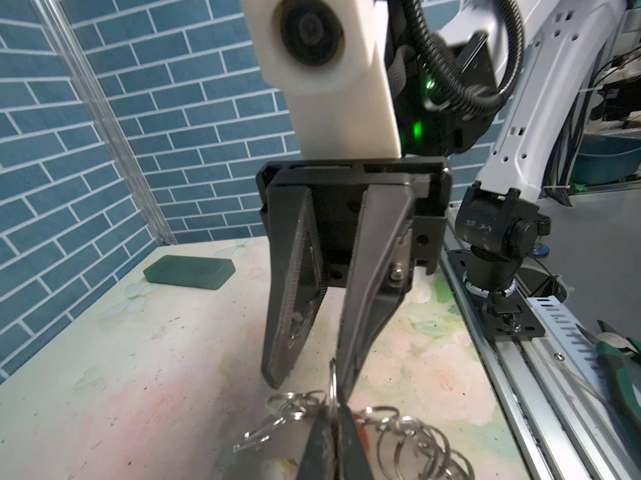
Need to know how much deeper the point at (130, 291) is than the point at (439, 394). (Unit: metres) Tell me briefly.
I'd say 0.296 metres.

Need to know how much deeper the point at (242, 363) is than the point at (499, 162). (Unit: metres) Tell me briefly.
I'd say 0.057 metres.

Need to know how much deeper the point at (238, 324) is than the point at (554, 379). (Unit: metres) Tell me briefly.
I'd say 0.162 metres.

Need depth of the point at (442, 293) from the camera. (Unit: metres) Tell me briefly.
Its depth is about 0.418 metres.

